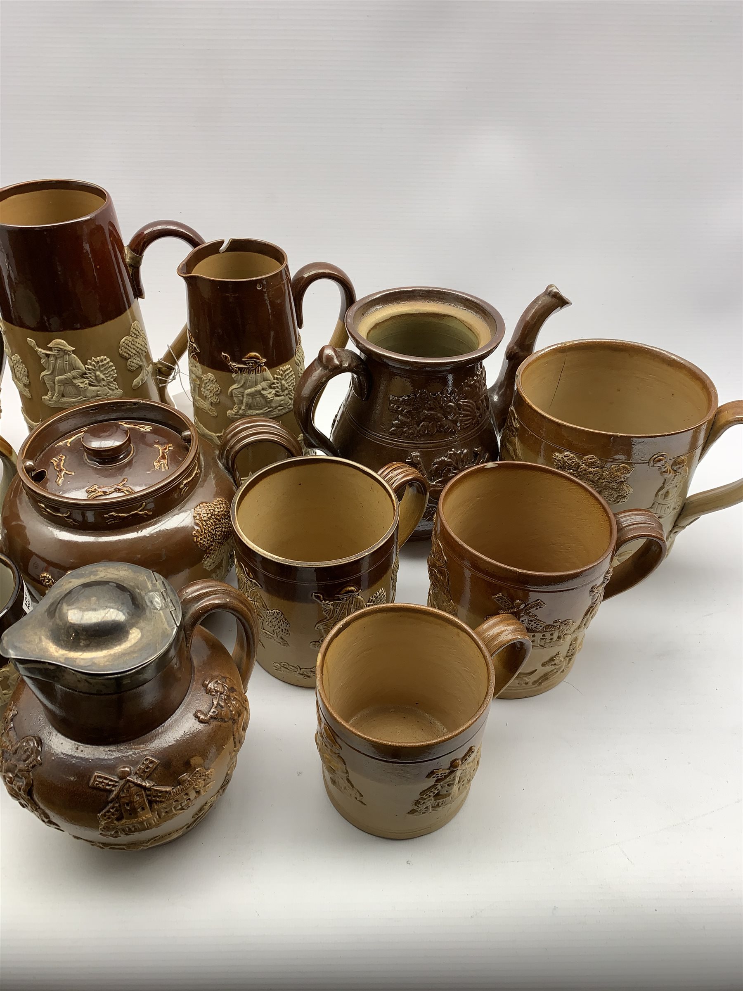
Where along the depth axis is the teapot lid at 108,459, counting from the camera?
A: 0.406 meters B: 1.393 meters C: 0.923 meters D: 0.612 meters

D

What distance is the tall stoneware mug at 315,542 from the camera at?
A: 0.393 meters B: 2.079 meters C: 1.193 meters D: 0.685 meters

D

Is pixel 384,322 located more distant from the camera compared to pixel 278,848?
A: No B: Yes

B

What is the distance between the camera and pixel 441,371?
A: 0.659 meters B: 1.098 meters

A

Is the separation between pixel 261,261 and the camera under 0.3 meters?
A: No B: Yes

A

